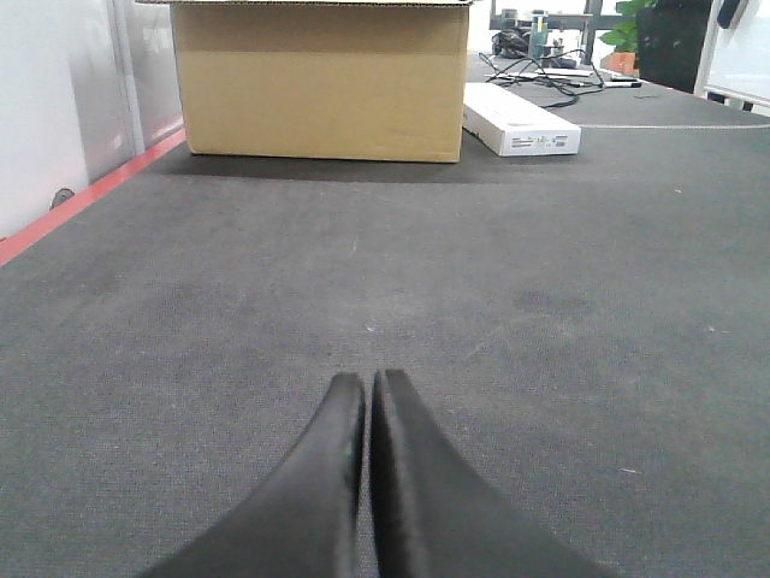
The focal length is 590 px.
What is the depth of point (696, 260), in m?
0.620
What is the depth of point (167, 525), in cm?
30.2
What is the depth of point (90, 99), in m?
0.920
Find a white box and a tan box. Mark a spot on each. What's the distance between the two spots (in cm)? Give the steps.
White box: pixel (511, 125), depth ≈ 104.8 cm
Tan box: pixel (327, 78), depth ≈ 93.7 cm
Difference in the image plane ≈ 31.8 cm
Depth difference = 104.8 − 93.7 = 11.1 cm
Distance = √(difference in the image plane² + depth difference²) = √(31.8² + 11.1²) = 33.7 cm
